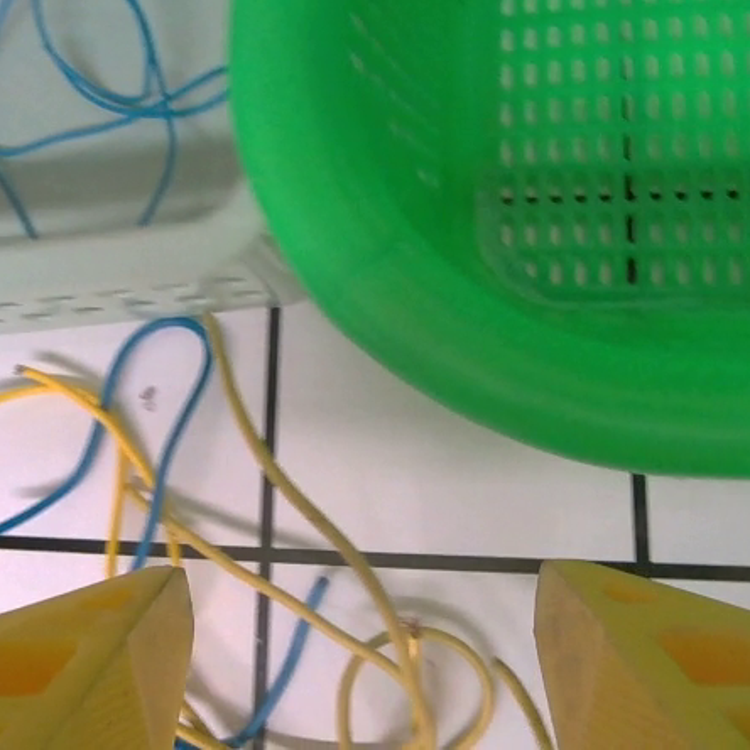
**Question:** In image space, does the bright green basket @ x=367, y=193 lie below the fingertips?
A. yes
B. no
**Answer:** B

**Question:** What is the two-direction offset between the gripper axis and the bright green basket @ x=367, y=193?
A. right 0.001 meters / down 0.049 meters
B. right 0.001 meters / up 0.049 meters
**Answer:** B

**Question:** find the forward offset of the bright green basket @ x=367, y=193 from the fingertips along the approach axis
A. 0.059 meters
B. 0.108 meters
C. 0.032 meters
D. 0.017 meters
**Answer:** C

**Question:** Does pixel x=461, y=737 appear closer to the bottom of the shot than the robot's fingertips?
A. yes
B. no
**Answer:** A

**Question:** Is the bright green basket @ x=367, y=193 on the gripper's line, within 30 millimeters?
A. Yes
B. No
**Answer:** B

